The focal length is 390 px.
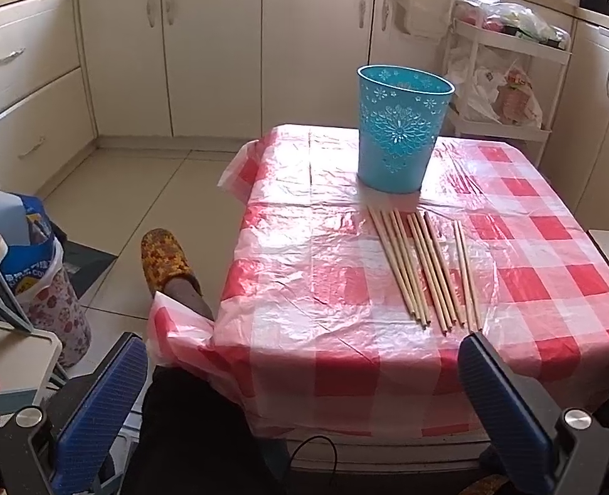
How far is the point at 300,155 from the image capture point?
0.610 metres

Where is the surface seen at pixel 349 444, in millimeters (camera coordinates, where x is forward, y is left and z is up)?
(659, -85, -373)

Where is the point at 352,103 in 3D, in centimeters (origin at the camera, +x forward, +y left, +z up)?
(130.8, -17.2, 51.5)

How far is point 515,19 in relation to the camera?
2.682 feet

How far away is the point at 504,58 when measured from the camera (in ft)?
3.022

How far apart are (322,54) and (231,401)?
3.858 ft

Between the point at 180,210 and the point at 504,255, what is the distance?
3.367 feet

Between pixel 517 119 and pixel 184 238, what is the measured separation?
114.4cm

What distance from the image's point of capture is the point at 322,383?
32.9 centimetres

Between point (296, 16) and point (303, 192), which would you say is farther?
point (296, 16)

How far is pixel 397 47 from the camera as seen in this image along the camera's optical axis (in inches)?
45.43

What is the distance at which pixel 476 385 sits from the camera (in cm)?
9.7

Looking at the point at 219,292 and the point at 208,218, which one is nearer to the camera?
the point at 219,292

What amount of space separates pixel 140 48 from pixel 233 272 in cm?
124.7

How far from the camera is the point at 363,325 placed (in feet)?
1.157

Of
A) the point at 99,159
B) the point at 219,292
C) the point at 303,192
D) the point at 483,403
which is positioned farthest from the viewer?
the point at 99,159

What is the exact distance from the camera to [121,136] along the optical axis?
4.813 feet
